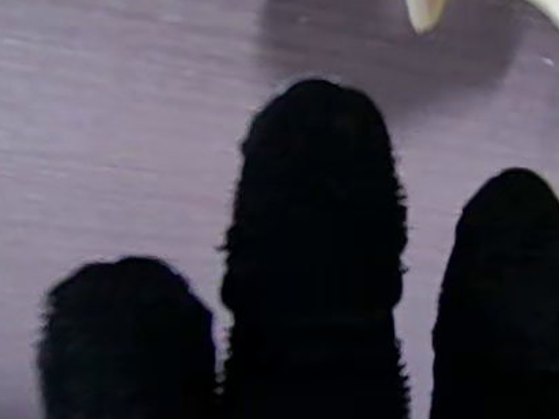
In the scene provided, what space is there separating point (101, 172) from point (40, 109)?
22 millimetres

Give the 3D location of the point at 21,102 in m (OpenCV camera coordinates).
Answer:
(-0.045, -0.019, 0.146)

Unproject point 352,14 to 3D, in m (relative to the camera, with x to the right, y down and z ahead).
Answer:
(0.012, -0.031, 0.120)

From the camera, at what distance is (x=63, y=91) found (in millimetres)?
142

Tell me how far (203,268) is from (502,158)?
88mm

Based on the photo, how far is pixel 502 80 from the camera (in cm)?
13.1

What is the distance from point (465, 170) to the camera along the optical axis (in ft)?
0.51

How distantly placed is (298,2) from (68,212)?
8.7 cm

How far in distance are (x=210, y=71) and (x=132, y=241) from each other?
70 mm

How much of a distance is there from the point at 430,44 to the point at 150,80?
4.9 centimetres

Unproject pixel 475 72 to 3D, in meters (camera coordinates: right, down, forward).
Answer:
(0.035, -0.024, 0.130)

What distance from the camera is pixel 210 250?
0.641ft

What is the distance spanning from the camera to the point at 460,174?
15.9cm

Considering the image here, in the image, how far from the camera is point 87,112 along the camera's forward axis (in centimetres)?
14.7

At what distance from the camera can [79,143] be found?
0.514 feet

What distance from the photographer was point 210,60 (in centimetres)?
13.2

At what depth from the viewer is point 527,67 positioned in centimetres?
12.8
